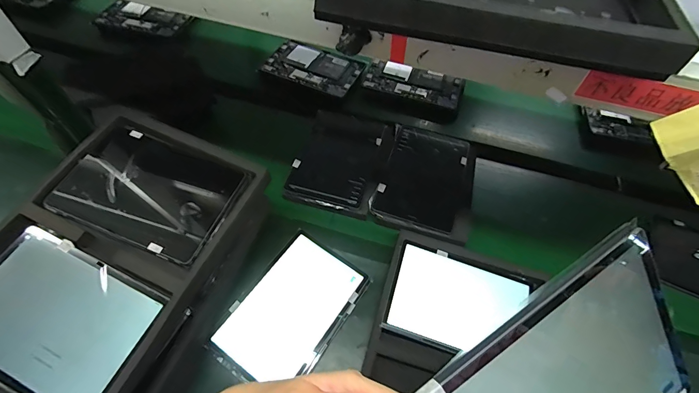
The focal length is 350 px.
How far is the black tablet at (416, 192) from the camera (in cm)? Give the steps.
Endpoints: (369, 200), (469, 226)
Physical span ≈ 22.8 cm
Span in the image = √((469 - 369)² + (226 - 200)²) = 103 px
Depth = focal length × physical span / span in the image = 350 × 22.8 / 103 = 77.5 cm
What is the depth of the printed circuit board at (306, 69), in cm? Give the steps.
Endpoints: (270, 56), (355, 82)
Physical span ≈ 25.0 cm
Span in the image = √((355 - 270)² + (82 - 56)²) = 89 px
Depth = focal length × physical span / span in the image = 350 × 25.0 / 89 = 98.3 cm
